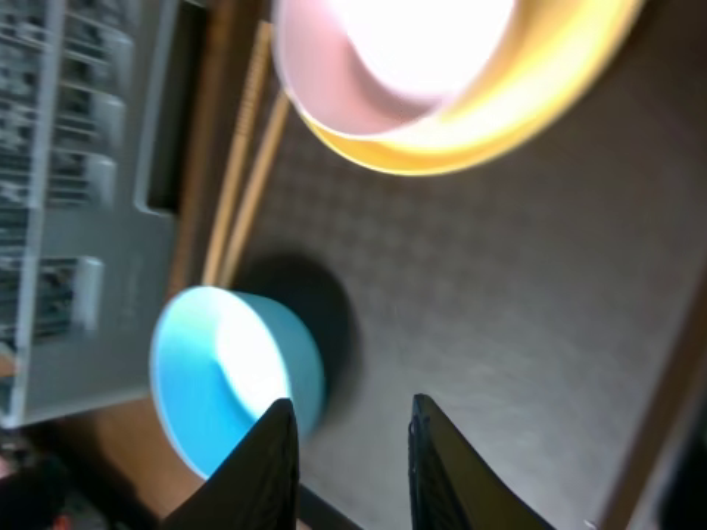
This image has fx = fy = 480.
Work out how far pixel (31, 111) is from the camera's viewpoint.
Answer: 464 millimeters
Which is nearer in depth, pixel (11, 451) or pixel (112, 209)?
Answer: Pixel (112, 209)
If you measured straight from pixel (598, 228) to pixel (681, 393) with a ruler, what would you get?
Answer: 74 millimeters
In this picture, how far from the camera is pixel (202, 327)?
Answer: 317 millimeters
